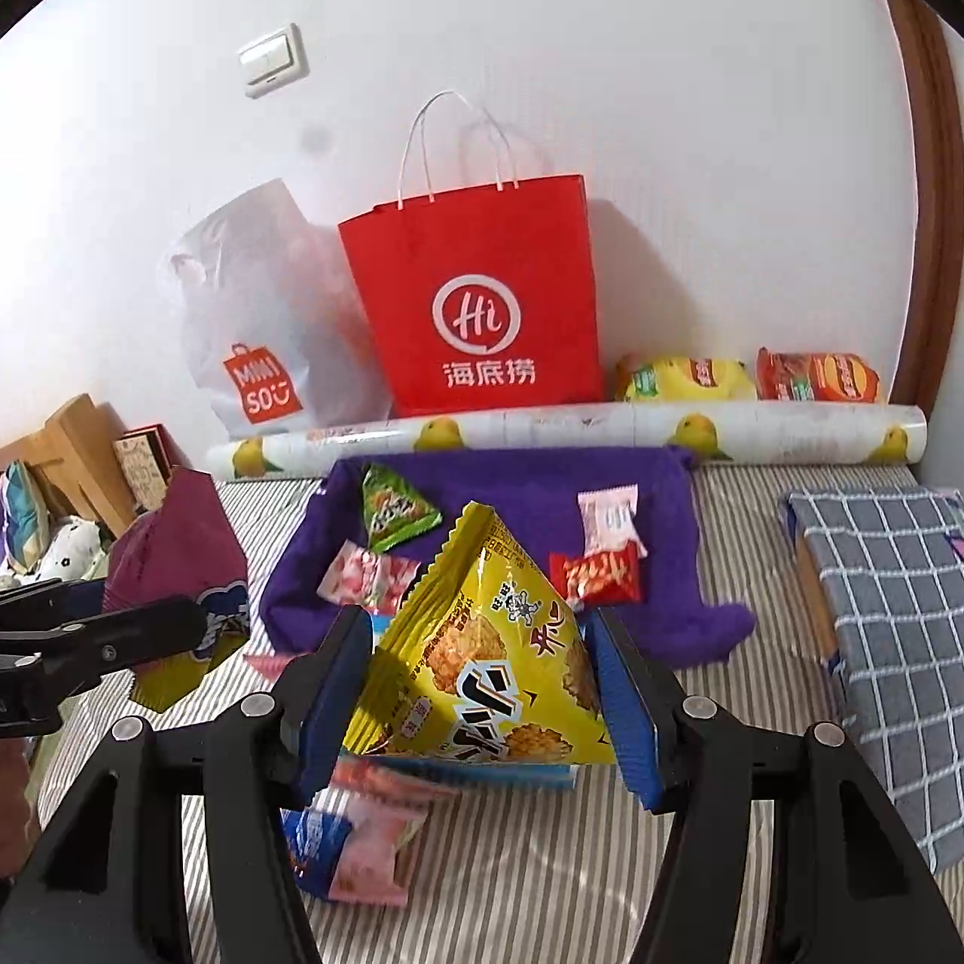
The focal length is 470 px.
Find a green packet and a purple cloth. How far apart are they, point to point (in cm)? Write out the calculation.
Green packet: pixel (396, 513), depth ≈ 41.3 cm
Purple cloth: pixel (535, 489), depth ≈ 43.9 cm
Gap in the image plane ≈ 12.9 cm
Depth gap = 43.9 - 41.3 = 2.6 cm
Distance = √(gap in the image plane² + depth gap²) = √(12.9² + 2.6²) = 13.2 cm
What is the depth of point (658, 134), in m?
0.35
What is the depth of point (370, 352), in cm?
50.5
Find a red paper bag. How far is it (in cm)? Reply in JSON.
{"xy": [476, 285], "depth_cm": 39.2}
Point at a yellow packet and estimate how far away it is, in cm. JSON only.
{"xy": [480, 669], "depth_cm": 9.4}
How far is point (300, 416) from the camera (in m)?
0.49
